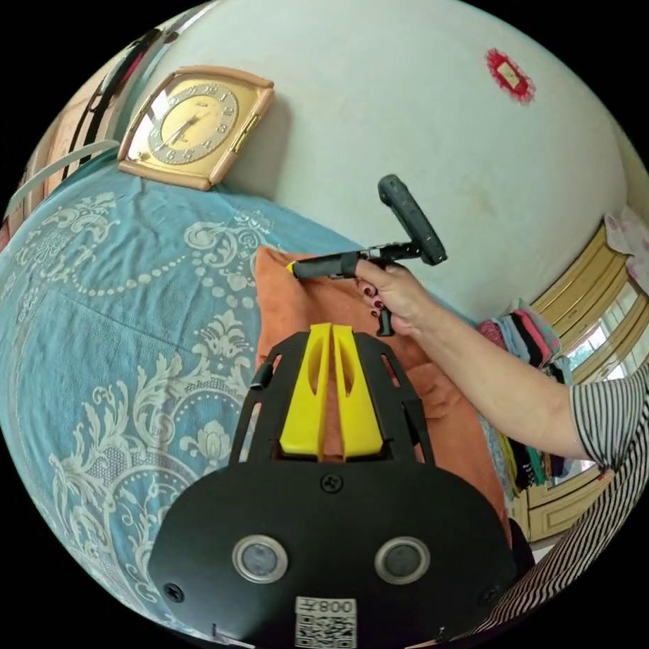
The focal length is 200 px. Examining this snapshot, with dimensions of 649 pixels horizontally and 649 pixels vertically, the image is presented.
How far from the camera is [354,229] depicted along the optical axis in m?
0.695

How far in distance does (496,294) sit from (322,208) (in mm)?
1215

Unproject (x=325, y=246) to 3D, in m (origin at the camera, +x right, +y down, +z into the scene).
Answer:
(0.001, -0.225, 0.547)

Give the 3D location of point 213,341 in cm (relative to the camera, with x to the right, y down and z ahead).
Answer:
(-13.8, 2.0, 22.4)

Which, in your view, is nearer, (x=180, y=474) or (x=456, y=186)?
(x=180, y=474)

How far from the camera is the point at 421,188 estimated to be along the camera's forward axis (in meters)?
0.573

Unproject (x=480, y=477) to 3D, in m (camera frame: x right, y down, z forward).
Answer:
(0.358, 0.349, 0.278)

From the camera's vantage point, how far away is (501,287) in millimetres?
951

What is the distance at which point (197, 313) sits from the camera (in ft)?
0.764

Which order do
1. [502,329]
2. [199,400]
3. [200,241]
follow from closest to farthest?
1. [199,400]
2. [200,241]
3. [502,329]

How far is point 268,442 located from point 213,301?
0.251 meters

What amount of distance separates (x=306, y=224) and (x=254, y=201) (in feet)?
0.581

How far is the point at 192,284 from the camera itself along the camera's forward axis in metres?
0.252

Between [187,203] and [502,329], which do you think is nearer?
[187,203]

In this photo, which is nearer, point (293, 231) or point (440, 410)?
point (440, 410)

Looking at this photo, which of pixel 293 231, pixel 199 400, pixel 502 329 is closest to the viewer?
pixel 199 400

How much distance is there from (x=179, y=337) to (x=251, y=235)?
291 mm

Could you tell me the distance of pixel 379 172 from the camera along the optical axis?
540mm

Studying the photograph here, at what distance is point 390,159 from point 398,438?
2.499 feet

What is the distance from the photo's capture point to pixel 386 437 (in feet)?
0.199

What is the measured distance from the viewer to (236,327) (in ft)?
0.833

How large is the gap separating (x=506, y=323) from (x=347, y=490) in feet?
4.710

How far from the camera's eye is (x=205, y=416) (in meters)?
0.169
